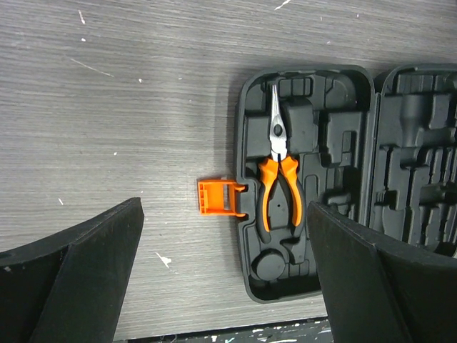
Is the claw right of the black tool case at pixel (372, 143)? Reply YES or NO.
NO
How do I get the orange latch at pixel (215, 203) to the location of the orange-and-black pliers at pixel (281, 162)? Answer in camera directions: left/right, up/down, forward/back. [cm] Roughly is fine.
right by 7 cm; up by 4 cm; back by 1 cm
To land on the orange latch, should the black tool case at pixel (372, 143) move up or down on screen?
down
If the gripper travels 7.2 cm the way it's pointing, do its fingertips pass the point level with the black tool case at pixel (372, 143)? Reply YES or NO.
NO
